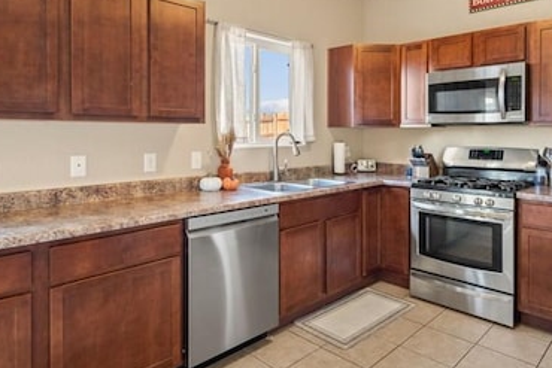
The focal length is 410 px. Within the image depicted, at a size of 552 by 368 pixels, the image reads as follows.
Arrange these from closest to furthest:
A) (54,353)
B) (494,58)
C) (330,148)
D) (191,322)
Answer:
(54,353), (191,322), (494,58), (330,148)

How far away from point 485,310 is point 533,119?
4.84ft

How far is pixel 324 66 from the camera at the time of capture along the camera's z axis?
158 inches

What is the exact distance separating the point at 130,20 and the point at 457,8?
297 centimetres

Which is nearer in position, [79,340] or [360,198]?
[79,340]

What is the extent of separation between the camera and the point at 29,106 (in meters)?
2.03

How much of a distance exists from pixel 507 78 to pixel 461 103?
420mm

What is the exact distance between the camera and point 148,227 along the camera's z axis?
2.16 meters

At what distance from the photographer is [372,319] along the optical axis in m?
3.05

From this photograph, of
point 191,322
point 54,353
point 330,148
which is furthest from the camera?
point 330,148

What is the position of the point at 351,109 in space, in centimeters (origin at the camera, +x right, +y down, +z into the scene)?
(76, -74, 388)

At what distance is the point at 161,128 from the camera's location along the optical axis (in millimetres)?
2856

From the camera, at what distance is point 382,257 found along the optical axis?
366 centimetres

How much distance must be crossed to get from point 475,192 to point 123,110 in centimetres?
246

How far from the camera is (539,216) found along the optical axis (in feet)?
8.76

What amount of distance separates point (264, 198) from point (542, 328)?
2146 mm

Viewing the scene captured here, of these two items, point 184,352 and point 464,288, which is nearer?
point 184,352

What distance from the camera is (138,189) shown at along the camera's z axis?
275 cm

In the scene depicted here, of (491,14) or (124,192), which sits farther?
(491,14)

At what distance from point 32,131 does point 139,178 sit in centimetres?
67

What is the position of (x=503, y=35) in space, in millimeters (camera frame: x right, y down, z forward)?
(1830, -1195, 2980)

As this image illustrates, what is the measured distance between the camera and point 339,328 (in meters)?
2.94

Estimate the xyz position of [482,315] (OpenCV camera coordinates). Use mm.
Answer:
(1534, 953, 2976)
